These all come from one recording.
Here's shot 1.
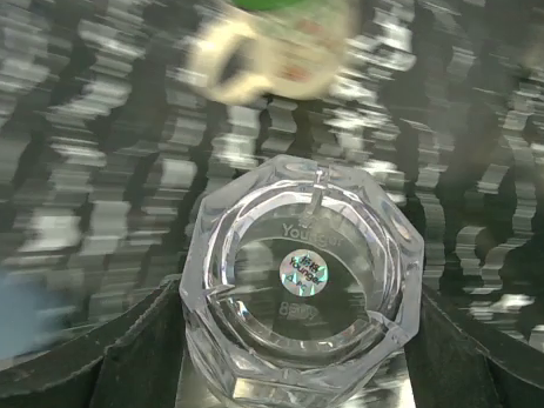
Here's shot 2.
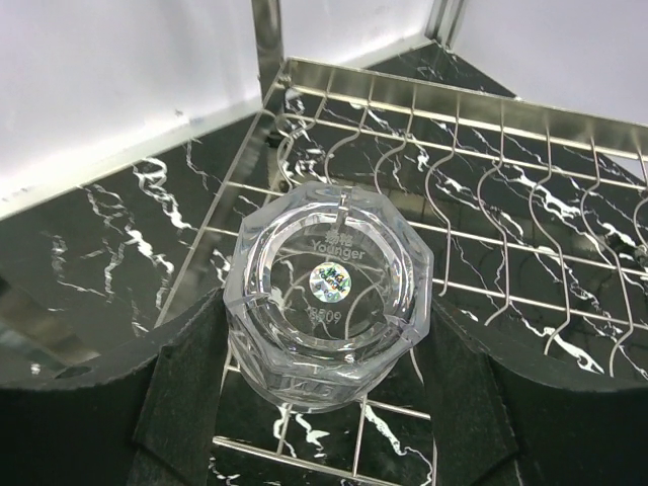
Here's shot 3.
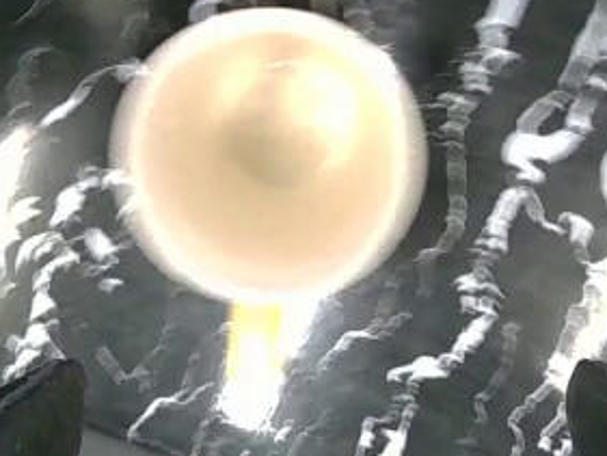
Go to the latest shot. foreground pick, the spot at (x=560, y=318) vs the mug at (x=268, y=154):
The mug at (x=268, y=154).
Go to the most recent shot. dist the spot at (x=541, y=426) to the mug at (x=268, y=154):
7.6 inches.
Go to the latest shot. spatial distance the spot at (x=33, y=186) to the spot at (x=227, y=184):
5.1 inches.
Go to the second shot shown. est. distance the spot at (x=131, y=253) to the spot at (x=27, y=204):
4.1 inches.
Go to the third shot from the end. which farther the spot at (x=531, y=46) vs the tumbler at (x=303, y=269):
The spot at (x=531, y=46).
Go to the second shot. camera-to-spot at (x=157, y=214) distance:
12.7 inches.
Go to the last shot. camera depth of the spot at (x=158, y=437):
14.4 inches.
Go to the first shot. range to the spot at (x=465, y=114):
15.4 inches.
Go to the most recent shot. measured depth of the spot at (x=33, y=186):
13.5 inches.
